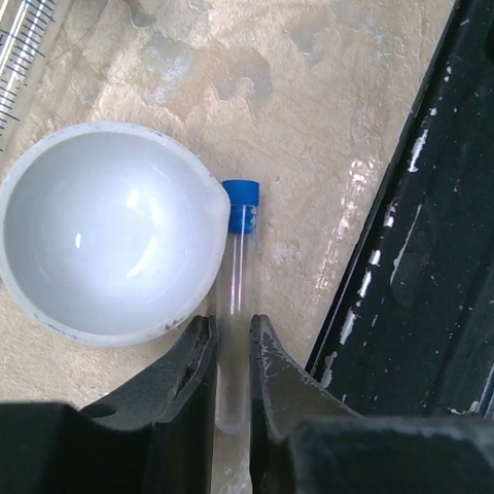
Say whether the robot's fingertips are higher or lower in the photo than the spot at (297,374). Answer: Higher
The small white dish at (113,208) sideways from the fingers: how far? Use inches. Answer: Left 1.5 inches
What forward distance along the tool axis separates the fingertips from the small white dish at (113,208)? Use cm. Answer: ~2.0 centimetres
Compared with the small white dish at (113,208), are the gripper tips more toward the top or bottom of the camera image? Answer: Bottom
